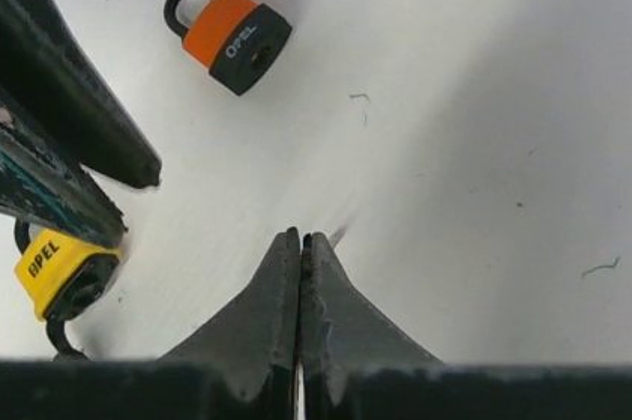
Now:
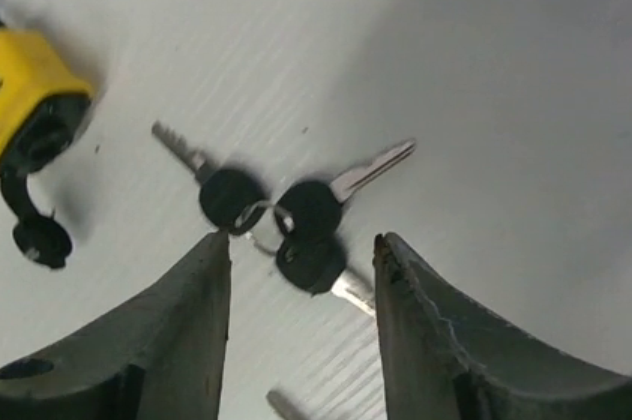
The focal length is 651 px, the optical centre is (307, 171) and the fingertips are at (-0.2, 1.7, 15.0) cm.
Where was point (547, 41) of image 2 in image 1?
[430, 206]
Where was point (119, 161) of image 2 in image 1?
[136, 308]
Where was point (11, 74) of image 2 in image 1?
[65, 242]
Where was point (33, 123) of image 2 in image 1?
[78, 276]
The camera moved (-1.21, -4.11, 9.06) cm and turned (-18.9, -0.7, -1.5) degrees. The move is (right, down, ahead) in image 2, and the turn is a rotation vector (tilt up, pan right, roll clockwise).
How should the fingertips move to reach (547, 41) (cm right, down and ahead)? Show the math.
Same point in image 1: (430, 206)
Lens distortion: small
Corrected for the turn = (430, 206) rotated by (18.9, 0.7, 1.5) degrees = (445, -10)
Parallax in x = 445 - 547 = -102 px
Pixels from centre = 445 - 307 = 138 px
Depth = (focal length * move right - pixels from centre * move ahead) / parallax = (651 * (-1.21) - 138 * 9.06) / (-102) = (-787.71 - 1250.28) / (-102) = -2037.99 / (-102) = 20.0 cm
Right of the camera = (x - centre x) * depth / focal length = (547 - 307) * 20.0 / 651 = 7.4 cm
Down from the camera = (y - centre y) * depth / focal length = (41 - 171) * 20.0 / 651 = -4.0 cm
Offset = (right, down, depth) - fingertips = (7.4, -4.0, 20.0) - (-0.2, 1.7, 15.0) = (7.6, -5.7, 5.0) cm
Between the fingers? no
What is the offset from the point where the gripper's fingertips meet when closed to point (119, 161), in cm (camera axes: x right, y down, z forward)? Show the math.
Same point in image 1: (136, 308)
Lens distortion: small
Corrected for the turn = (136, 308) rotated by (18.9, 0.7, 1.5) degrees = (146, 86)
Parallax in y = 86 - 161 = -75 px
Pixels from centre = 86 - 171 = -85 px
Depth = (focal length * move down - pixels from centre * move ahead) / parallax = (651 * (-4.11) - (-85) * 9.06) / (-75) = (-2675.61 - (-770.1)) / (-75) = -1905.51 / (-75) = 25.4 cm
Right of the camera = (x - centre x) * depth / focal length = (119 - 307) * 25.4 / 651 = -7.3 cm
Down from the camera = (y - centre y) * depth / focal length = (161 - 171) * 25.4 / 651 = -0.4 cm
Offset = (right, down, depth) - fingertips = (-7.3, -0.4, 25.4) - (-0.2, 1.7, 15.0) = (-7.1, -2.1, 10.4) cm
Between the fingers? no
